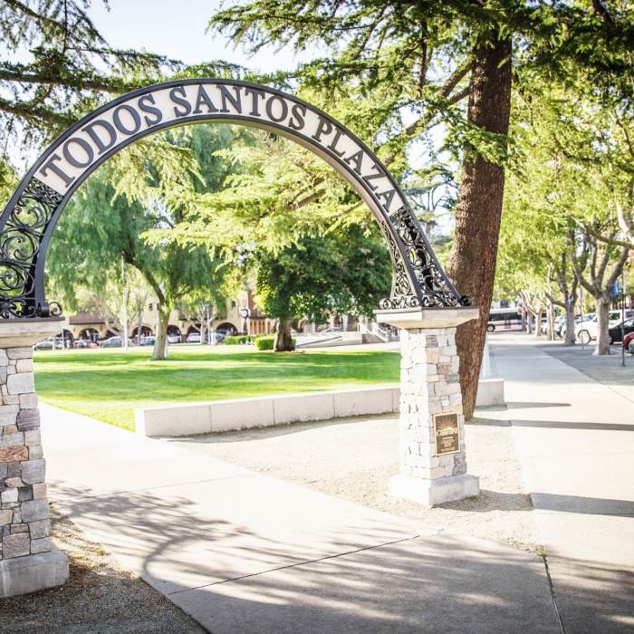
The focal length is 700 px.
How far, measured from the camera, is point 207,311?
235 feet

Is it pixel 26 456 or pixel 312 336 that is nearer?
pixel 26 456

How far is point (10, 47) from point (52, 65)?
69 centimetres

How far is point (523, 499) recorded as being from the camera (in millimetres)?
7523

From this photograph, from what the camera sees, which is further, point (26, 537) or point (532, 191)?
point (532, 191)

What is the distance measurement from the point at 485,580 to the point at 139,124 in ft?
15.2

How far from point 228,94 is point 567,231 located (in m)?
17.8

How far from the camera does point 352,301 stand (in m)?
35.5

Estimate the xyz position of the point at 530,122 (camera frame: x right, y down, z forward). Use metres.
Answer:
(4.20, -3.83, 13.85)

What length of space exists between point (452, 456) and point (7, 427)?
4.47 m

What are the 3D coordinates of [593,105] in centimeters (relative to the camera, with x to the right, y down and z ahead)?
(633, -484, 1608)

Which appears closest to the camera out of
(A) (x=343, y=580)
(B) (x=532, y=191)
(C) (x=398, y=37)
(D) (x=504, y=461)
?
(A) (x=343, y=580)

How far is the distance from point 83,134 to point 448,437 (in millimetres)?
4631

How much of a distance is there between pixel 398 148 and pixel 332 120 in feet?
12.6

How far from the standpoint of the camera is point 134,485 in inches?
329

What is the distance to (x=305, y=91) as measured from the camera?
11.3 metres

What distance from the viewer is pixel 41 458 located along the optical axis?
5277 millimetres

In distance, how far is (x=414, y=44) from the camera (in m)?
11.1

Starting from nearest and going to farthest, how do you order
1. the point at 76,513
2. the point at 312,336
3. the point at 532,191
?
the point at 76,513 < the point at 532,191 < the point at 312,336

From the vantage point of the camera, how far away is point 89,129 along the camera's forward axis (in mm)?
5859

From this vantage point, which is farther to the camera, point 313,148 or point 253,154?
point 253,154

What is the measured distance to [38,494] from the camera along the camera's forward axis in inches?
207

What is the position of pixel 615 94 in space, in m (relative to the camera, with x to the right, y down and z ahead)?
(5.11, -3.81, 12.05)
